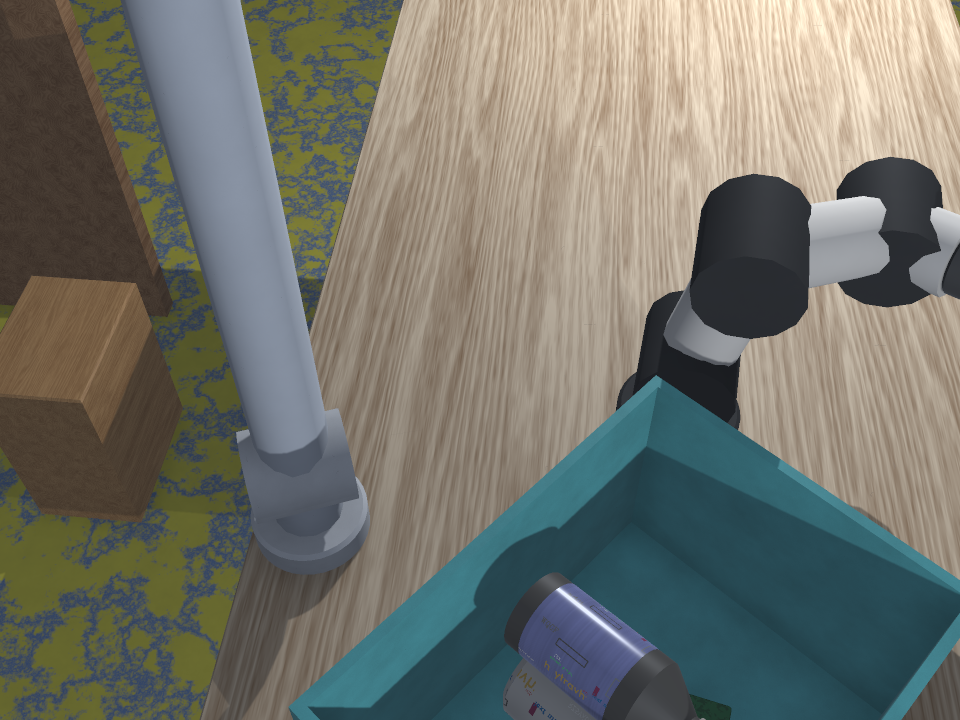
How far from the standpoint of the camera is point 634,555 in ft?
3.303

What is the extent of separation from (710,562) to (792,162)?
0.663m

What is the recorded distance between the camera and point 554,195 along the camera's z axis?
1357 mm

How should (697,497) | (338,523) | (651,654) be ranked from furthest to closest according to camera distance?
(338,523), (697,497), (651,654)

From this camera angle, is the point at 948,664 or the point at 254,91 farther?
the point at 948,664

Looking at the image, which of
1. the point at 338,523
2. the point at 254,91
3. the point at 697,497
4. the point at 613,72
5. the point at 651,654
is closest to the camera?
the point at 254,91

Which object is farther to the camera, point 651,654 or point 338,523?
point 338,523

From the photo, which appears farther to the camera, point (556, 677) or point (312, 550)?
point (312, 550)

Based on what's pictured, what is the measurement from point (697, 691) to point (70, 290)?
4.768 feet

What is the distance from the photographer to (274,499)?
91.2 centimetres

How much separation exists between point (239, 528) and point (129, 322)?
45.9 cm

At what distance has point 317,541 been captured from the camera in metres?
0.983

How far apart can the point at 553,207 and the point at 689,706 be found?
0.764 meters

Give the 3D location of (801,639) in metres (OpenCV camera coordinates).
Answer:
(0.291, 0.253, 0.928)

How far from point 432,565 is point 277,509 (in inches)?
6.82

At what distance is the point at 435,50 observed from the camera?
1.576 meters

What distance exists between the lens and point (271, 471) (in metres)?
0.906

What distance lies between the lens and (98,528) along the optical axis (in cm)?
204.7

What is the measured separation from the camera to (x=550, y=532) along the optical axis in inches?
34.07

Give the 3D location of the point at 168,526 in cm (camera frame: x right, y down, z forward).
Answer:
(-62.2, 33.2, 204.8)

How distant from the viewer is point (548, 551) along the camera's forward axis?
889 millimetres

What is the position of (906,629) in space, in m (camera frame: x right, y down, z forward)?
(0.337, 0.213, 0.810)

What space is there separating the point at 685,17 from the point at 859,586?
1085 mm
